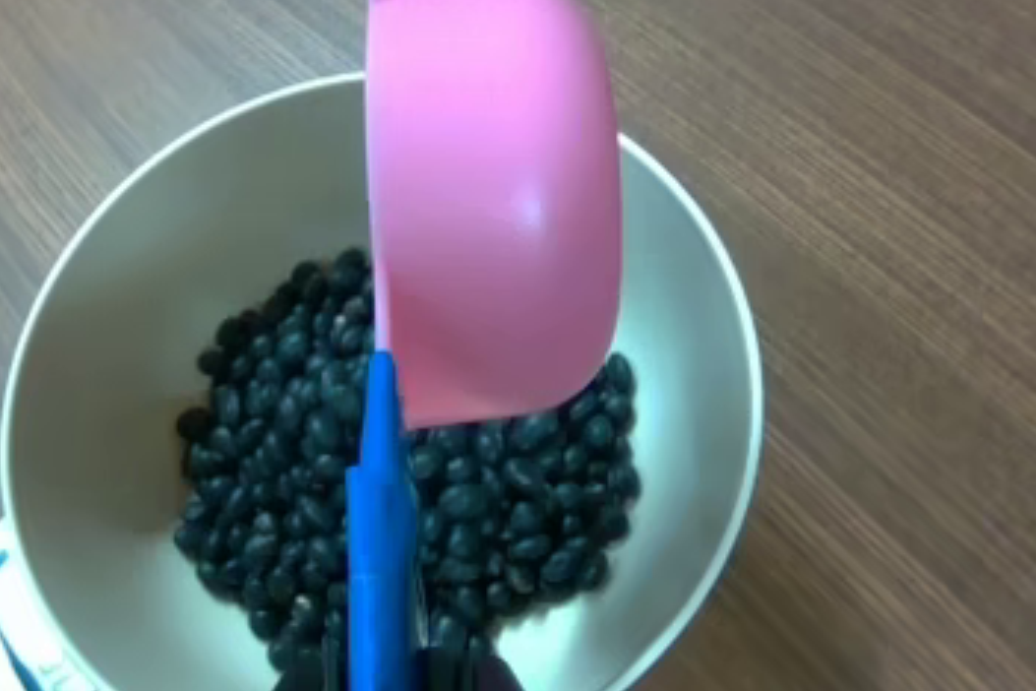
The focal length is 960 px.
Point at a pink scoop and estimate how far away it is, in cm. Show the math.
Pixel: (491, 128)
Endpoints: (369, 199), (616, 185)
Size in the image = √((616 − 369)² + (199 − 185)²) = 247 px
True size ≈ 3.3 cm
Depth = focal length × true size / size in the image = 960 × 3.3 / 247 = 12.8 cm
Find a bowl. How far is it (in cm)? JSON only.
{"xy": [243, 205], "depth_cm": 26.2}
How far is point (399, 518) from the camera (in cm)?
9.1
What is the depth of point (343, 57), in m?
0.384
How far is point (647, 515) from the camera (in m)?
0.237
